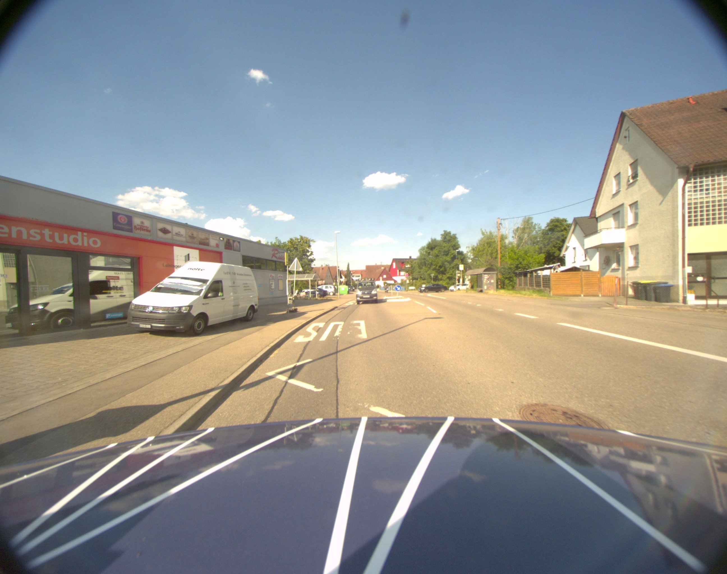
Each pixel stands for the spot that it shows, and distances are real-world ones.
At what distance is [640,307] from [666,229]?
18.9ft

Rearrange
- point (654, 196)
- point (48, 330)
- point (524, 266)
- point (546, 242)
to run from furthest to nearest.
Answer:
point (546, 242), point (524, 266), point (654, 196), point (48, 330)

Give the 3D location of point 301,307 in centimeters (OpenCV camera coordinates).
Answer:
(-494, 136, 2001)

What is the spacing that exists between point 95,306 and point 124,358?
569 centimetres

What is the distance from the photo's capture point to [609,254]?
19.2 m

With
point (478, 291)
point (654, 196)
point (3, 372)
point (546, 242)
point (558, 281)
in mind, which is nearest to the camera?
point (3, 372)

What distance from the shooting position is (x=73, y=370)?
507 centimetres

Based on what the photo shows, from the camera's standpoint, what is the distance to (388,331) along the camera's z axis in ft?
28.3

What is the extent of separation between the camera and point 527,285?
82.8ft

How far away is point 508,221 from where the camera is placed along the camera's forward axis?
73107 mm

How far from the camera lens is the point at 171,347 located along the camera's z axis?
6.95 metres

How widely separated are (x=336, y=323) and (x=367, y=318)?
6.30 feet

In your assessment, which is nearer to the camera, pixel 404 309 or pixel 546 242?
pixel 404 309

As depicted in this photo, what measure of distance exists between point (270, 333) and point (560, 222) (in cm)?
8656

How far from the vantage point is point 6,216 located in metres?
7.37

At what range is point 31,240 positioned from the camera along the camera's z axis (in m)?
6.87

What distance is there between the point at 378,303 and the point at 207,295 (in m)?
12.9

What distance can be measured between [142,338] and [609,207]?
93.8 ft

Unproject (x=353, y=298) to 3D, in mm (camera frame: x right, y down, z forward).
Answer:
(-1461, 1051, 32823)

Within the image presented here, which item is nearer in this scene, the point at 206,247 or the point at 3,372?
the point at 3,372

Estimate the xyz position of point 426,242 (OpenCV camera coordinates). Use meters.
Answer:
(13.33, -10.36, 55.39)

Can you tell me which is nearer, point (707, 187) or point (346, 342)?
point (346, 342)

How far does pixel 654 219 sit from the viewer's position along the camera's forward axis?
563 inches
